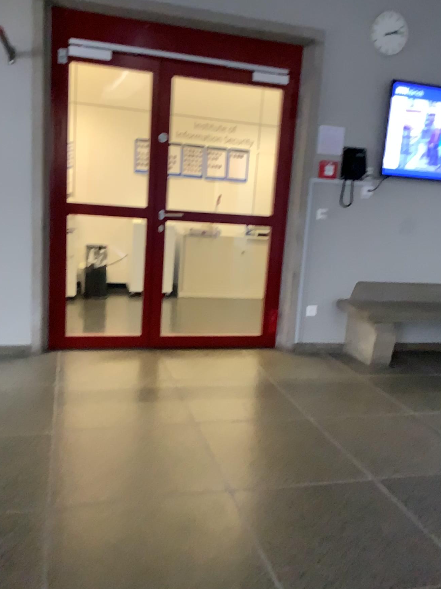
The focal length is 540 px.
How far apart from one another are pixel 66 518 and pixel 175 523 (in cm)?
40

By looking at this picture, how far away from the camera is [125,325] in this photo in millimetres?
4328

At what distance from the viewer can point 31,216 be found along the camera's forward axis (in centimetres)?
373

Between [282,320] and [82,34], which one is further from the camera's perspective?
[282,320]

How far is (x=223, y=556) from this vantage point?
1.84 metres

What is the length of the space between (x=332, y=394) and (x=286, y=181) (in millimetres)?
1720

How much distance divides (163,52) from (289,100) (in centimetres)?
101

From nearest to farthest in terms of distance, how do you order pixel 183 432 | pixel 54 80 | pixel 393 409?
pixel 183 432 → pixel 393 409 → pixel 54 80

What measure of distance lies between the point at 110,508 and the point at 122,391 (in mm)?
1237

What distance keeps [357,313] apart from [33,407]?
255cm

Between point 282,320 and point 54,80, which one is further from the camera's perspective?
point 282,320

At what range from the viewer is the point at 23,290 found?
3.81 m

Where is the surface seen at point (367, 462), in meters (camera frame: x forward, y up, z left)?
(2.58, -0.81, -0.71)

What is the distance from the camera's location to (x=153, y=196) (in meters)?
4.03

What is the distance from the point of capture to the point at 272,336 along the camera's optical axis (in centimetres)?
444

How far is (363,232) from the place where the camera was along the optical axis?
14.6 feet

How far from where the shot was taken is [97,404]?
3048 mm

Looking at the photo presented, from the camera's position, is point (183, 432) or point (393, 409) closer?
point (183, 432)

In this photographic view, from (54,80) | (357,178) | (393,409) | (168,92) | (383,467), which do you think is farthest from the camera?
(357,178)

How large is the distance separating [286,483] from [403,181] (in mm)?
2981

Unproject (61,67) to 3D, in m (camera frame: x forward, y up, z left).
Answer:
(3.68, 1.55, 1.09)

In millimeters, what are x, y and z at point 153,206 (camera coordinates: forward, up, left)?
(4037, 659, 507)

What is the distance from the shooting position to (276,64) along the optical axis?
13.3 feet
